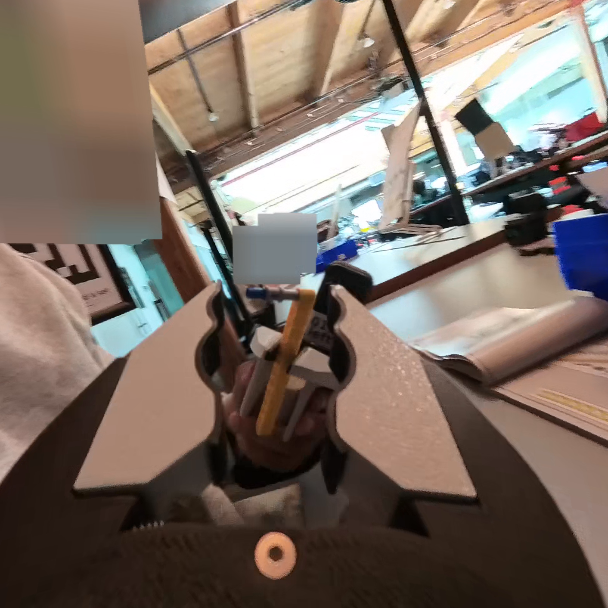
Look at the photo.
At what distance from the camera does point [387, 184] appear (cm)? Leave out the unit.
155.2
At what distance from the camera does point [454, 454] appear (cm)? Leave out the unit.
7.0
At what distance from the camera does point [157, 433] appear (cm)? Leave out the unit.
6.9
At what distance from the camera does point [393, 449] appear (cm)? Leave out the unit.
7.0
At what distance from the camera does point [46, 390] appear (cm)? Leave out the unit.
22.6
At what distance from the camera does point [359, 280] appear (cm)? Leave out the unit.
30.1
